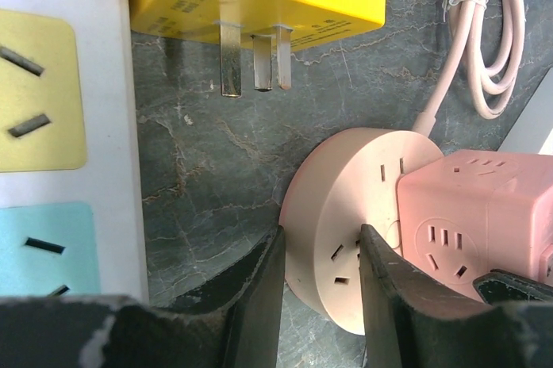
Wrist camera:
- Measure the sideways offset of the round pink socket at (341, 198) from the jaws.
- right by 0.3 inches
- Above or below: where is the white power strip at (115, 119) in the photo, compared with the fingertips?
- above
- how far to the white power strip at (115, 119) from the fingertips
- ~3.5 inches
